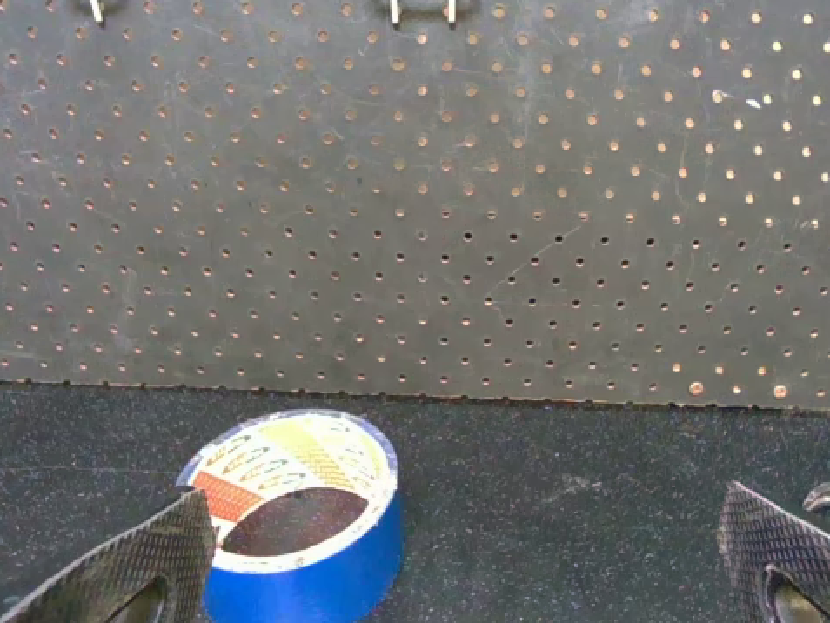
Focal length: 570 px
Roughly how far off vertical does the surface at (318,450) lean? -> 6°
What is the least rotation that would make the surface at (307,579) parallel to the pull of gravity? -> 1°
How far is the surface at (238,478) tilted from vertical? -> 4°
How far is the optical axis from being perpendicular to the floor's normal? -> 30°
